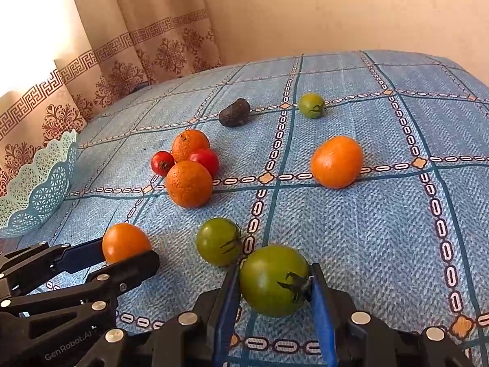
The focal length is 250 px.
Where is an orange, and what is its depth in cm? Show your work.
Position in the image: (336, 163)
Edges: (317, 148), (357, 175)
Size in the image = √((357 - 317)² + (175 - 148)²) = 48 px
Actual size ≈ 3.4 cm
Distance = focal length × actual size / size in the image = 250 × 3.4 / 48 = 17.7 cm
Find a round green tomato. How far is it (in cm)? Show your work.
Position in the image: (275, 271)
Edges: (274, 244), (274, 316)
Size in the image = 316 - 244 = 72 px
Actual size ≈ 3.3 cm
Distance = focal length × actual size / size in the image = 250 × 3.3 / 72 = 11.5 cm
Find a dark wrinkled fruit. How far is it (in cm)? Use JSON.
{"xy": [234, 115], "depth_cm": 25.9}
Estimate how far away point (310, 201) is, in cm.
17.8
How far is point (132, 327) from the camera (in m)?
0.133
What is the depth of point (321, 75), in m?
0.337
